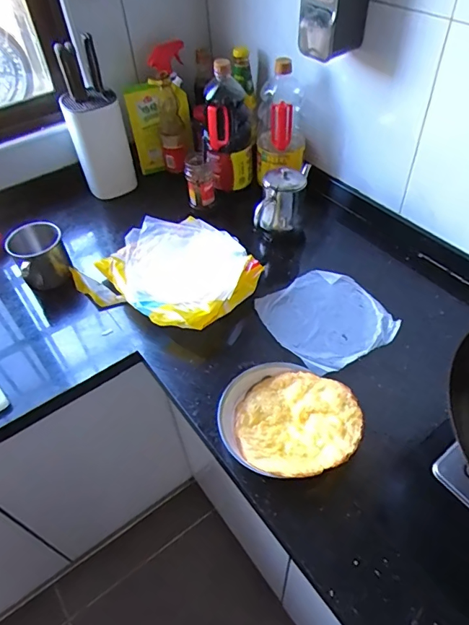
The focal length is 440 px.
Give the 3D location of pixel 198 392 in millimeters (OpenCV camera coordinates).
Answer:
(-59, 133, 740)

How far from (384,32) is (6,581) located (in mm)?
1430

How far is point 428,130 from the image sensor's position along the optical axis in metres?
0.80

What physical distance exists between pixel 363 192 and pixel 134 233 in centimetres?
51.5

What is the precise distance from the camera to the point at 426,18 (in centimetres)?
70.3

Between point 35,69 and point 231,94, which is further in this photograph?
point 35,69

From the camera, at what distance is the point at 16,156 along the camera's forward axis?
1.05 m

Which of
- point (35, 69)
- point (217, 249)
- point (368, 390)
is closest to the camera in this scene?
point (368, 390)

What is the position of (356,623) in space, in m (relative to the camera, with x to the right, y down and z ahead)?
(0.141, 0.361, 0.515)

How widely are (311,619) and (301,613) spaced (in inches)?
1.15

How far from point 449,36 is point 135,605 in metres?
1.47

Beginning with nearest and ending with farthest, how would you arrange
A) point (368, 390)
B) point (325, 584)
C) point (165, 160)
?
point (325, 584)
point (368, 390)
point (165, 160)

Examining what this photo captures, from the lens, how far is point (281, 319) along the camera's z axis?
831mm

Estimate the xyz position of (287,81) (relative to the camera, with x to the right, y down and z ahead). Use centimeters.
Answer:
(11.4, -49.5, 95.5)

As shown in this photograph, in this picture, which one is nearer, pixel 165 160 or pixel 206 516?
pixel 165 160

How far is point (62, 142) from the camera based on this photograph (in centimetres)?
111.3

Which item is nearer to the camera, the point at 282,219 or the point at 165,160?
the point at 282,219

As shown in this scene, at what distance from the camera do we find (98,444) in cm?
119.2

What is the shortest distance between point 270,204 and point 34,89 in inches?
32.73

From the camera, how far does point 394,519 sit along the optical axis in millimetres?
591

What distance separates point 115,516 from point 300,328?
84.3 centimetres

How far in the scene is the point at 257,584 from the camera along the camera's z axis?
4.171ft

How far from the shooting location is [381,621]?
0.52m
